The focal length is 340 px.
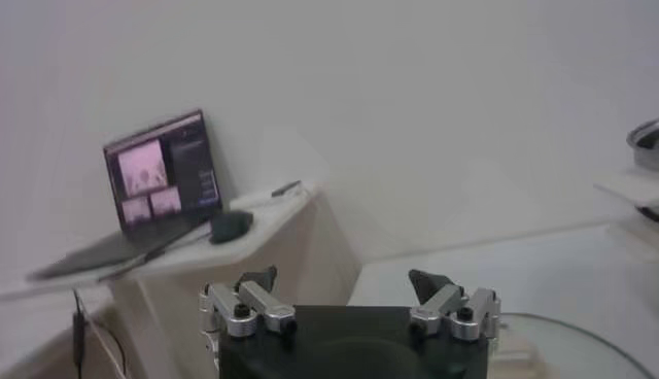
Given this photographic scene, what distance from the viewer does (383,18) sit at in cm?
65.0

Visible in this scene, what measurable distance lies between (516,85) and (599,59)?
0.427ft

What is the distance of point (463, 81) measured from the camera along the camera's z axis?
2.100ft

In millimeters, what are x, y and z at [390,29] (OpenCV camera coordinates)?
(115, -312, 652)

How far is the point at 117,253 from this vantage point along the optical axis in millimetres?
647

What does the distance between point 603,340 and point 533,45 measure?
476 millimetres

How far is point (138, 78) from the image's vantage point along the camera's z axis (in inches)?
33.49

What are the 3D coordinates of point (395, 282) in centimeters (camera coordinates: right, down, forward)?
(12.7, 18.0, 66.4)

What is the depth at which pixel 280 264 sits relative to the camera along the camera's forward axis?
34.57 inches

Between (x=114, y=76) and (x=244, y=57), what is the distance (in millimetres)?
384

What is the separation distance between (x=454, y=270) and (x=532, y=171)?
0.24m

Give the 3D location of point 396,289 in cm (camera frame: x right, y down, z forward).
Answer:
(12.4, 18.6, 63.9)

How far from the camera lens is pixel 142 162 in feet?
2.90

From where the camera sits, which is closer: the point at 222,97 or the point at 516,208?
the point at 516,208

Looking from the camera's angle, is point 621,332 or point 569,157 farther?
point 569,157

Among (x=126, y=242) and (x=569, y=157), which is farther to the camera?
(x=126, y=242)

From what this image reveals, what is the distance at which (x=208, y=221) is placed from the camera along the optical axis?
2.375 feet

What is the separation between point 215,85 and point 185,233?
0.35m

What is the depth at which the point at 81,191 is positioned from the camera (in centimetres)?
100.7

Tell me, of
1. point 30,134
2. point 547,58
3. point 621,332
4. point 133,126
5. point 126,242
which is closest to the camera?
point 621,332

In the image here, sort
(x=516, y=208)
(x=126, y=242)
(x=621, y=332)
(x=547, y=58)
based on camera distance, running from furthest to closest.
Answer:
(x=126, y=242)
(x=516, y=208)
(x=547, y=58)
(x=621, y=332)

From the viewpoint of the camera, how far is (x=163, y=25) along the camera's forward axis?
2.594 ft

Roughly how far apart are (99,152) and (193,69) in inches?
15.81
